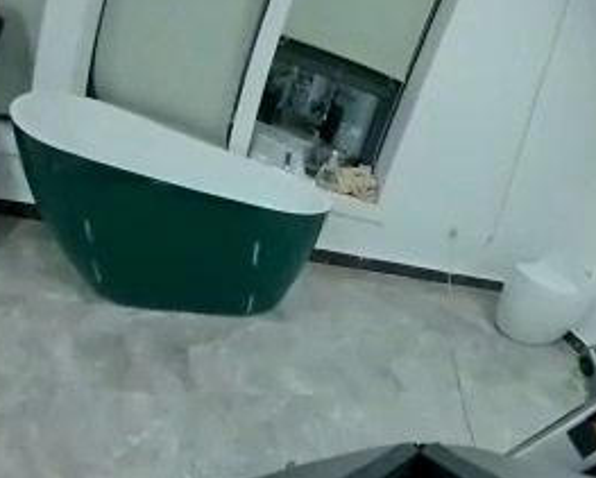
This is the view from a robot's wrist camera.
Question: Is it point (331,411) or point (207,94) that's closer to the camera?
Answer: point (331,411)

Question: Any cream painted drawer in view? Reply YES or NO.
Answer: NO.

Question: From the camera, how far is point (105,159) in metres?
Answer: 1.07

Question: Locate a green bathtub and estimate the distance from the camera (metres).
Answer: (166,236), 1.21 meters

